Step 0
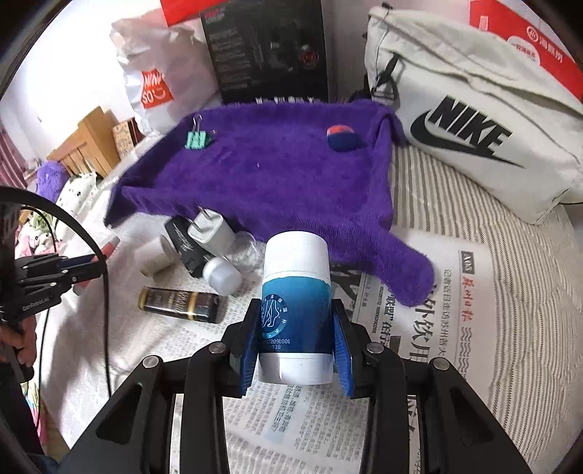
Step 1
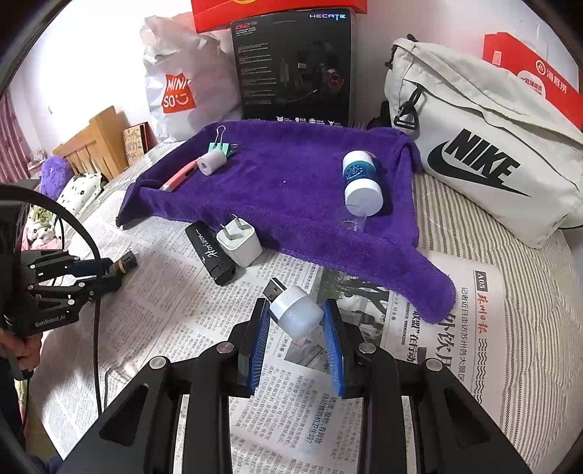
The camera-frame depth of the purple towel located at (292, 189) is 9.6 inches.
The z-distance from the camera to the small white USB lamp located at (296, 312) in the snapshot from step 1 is 4.1 inches.
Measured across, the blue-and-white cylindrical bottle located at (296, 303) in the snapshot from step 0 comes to 1.3 inches.
